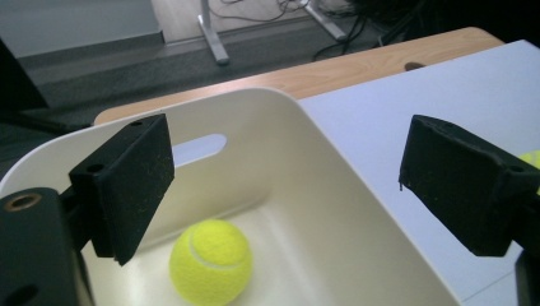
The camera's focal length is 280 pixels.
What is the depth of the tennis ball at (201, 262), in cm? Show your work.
Physical size ≈ 6.5 cm
Opposite edges: (170, 262), (251, 262)
Size in pixels = 251 − 170 = 81 px
Distance from the camera = focal length × physical size / size in pixels = 280 × 6.5 / 81 = 22.5 cm
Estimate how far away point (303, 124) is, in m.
0.191
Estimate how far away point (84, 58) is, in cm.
145.5
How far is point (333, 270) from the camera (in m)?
0.223
